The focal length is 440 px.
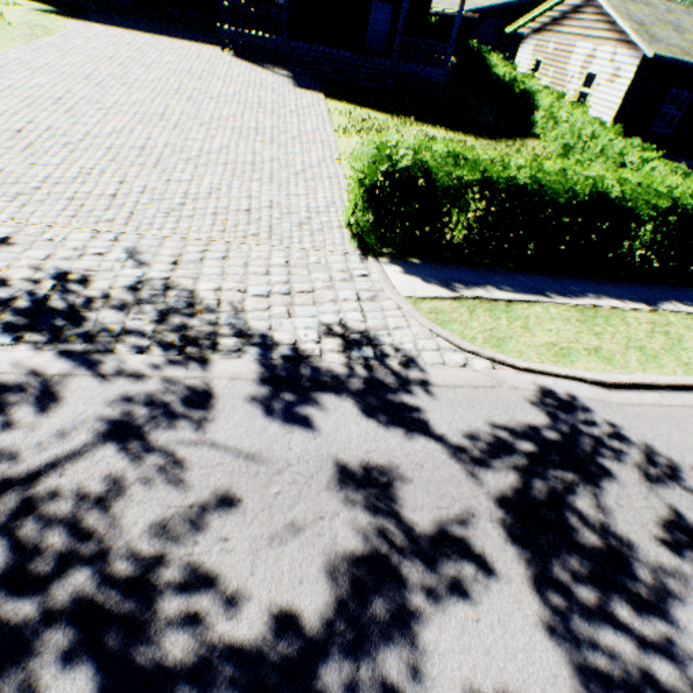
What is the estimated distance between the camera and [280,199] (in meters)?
9.50

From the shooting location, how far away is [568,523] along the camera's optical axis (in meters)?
4.43

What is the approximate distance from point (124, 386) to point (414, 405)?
10.9 feet

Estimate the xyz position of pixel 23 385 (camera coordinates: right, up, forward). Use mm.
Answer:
(-3367, -397, 4705)

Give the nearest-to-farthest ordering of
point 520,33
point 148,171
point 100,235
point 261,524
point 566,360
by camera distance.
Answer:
point 261,524
point 566,360
point 100,235
point 148,171
point 520,33

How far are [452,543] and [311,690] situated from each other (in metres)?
1.65

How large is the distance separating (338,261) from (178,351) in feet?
11.9

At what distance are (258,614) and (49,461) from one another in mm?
2350

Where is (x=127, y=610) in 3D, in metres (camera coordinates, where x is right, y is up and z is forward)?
(-1.57, -1.90, 3.29)

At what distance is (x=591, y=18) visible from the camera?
1875 centimetres

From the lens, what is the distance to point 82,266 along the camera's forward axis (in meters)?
6.50

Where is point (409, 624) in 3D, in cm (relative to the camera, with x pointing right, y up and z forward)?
(50, -217, 350)

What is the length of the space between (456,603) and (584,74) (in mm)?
23432

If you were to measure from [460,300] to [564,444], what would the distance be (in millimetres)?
3014

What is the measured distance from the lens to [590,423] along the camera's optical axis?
222 inches

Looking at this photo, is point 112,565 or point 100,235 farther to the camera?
point 100,235

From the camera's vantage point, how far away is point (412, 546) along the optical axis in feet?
13.1

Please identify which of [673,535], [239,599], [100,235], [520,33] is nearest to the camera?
[239,599]

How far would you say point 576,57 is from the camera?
19.6 meters

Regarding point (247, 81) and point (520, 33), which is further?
point (520, 33)

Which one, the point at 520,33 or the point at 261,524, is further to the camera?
the point at 520,33

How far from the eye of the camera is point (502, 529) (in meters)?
4.26

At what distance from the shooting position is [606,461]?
5169 millimetres
